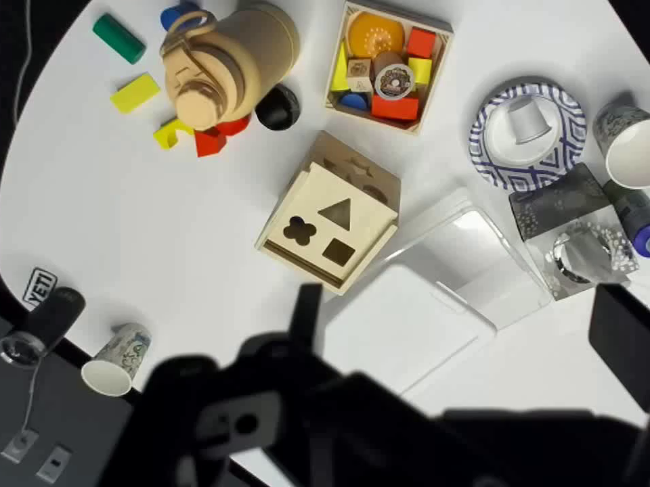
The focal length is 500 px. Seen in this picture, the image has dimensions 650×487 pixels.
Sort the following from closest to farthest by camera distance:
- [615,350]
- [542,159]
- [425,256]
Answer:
[615,350]
[542,159]
[425,256]

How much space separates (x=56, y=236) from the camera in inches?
36.10

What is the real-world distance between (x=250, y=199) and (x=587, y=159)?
509 millimetres

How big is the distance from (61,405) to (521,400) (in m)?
2.019

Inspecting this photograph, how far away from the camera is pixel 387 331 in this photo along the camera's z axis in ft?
2.442

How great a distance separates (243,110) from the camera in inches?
20.02

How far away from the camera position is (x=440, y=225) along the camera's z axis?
0.665 m

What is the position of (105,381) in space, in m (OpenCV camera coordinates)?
(-0.401, 0.254, 0.949)

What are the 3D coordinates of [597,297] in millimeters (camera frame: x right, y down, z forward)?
(86, 17, 150)

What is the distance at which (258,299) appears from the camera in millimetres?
925

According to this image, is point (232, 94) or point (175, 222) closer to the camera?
point (232, 94)

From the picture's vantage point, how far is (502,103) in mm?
647

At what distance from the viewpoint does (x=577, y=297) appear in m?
0.796

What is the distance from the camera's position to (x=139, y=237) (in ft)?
2.917

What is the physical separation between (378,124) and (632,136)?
0.310 m

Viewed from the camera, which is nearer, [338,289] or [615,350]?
[615,350]

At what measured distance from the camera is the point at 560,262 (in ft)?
2.055

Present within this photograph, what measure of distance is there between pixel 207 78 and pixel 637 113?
1.616 feet

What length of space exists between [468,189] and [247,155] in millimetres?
340

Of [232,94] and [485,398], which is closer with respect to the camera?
[232,94]

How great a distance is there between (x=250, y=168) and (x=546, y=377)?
2.165 feet

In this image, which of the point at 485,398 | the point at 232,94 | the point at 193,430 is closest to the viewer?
the point at 193,430

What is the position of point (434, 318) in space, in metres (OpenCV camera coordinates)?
(0.160, 0.109, 0.714)
